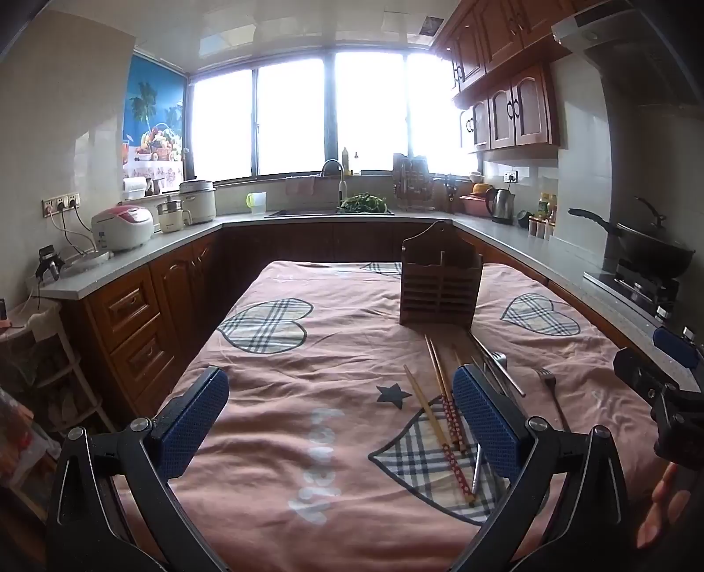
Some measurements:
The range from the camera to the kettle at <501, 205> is 56.5 inches.
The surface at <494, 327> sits 18.1 inches from the camera.
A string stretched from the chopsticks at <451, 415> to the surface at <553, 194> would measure 58.0 inches.
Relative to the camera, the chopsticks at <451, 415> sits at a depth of 10.9 inches.
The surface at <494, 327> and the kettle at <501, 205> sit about 53.4 inches from each other.
